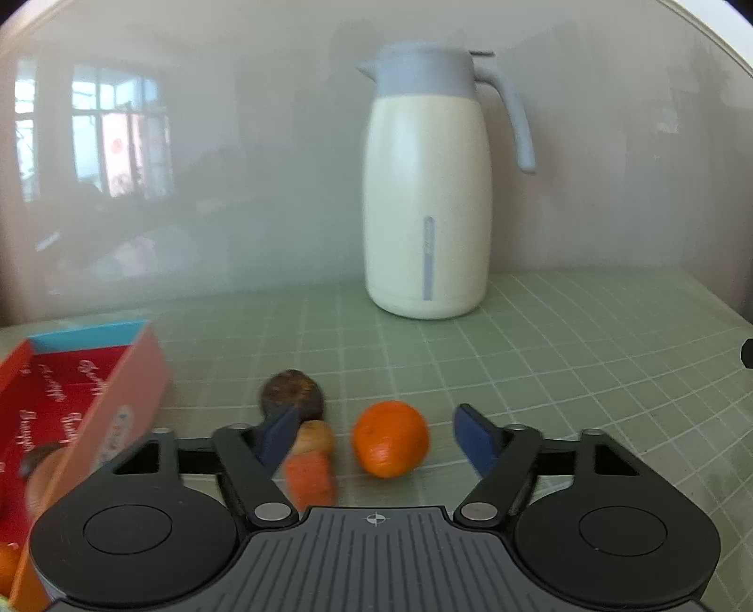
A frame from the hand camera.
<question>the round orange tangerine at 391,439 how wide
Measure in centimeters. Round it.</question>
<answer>4 centimeters</answer>
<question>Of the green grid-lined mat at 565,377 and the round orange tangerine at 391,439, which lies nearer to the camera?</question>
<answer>the round orange tangerine</answer>
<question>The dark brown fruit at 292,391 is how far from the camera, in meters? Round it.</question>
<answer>0.22 meters</answer>
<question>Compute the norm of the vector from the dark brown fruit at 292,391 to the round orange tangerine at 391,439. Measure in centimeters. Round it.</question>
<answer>8 centimeters</answer>
